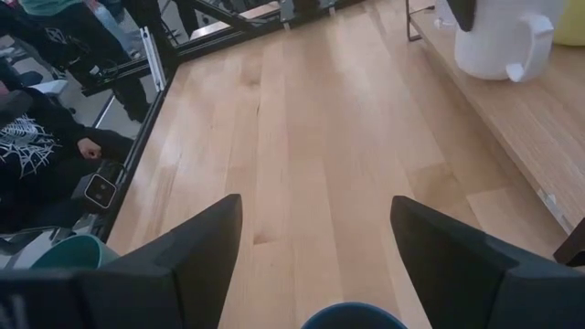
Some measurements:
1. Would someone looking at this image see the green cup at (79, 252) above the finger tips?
no
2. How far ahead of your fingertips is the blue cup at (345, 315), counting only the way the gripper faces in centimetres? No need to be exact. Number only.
4
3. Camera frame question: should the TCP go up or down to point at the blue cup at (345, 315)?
down
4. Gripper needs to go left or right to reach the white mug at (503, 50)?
right
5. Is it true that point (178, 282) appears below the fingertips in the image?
yes
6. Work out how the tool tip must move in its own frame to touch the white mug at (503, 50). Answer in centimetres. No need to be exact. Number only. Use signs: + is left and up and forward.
(-20, +6, +21)
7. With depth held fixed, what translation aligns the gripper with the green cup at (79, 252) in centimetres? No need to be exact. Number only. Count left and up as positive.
(+21, -12)
